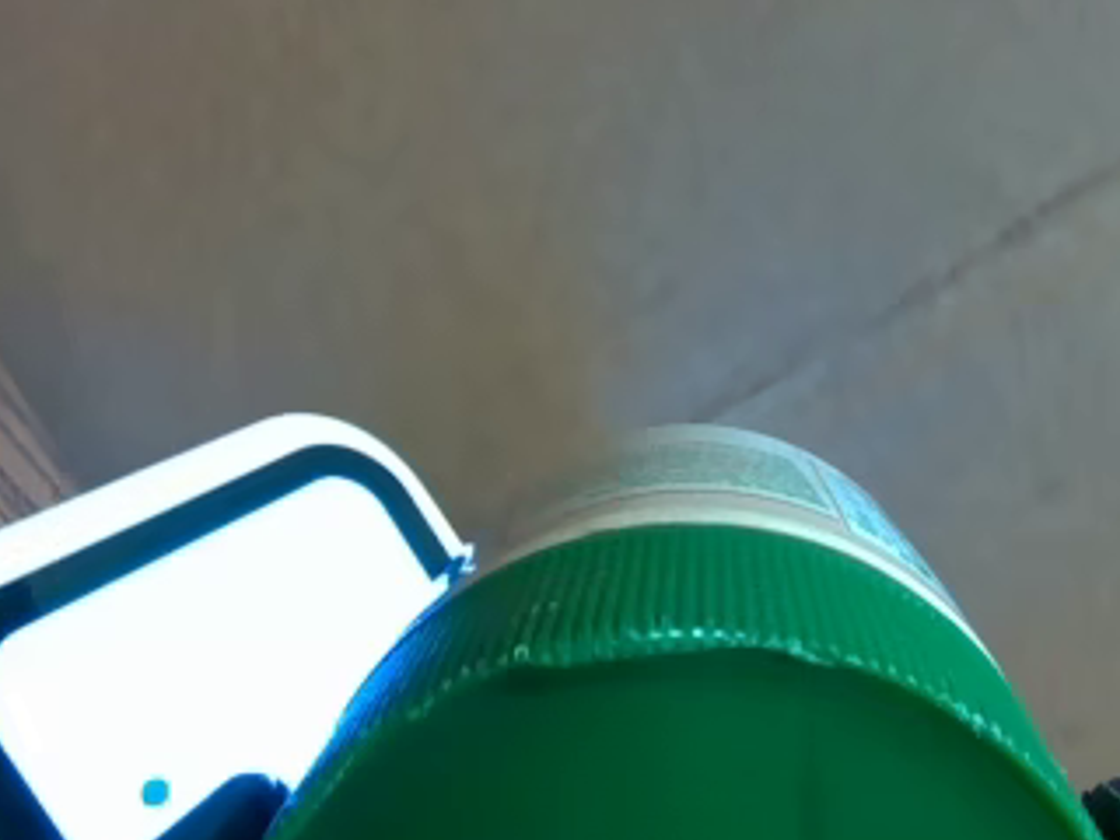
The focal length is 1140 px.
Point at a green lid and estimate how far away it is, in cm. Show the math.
Position in the image: (680, 827)
Edges: (297, 794), (1067, 789)
Size in the image = sqrt((1067 - 297)**2 + (794 - 789)**2) = 770 px
Physical size ~ 5.0 cm
Distance = focal length * physical size / size in the image = 1140 * 5.0 / 770 = 7.4 cm
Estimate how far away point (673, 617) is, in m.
0.08
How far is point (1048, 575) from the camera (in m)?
0.23
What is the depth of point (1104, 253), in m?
0.22
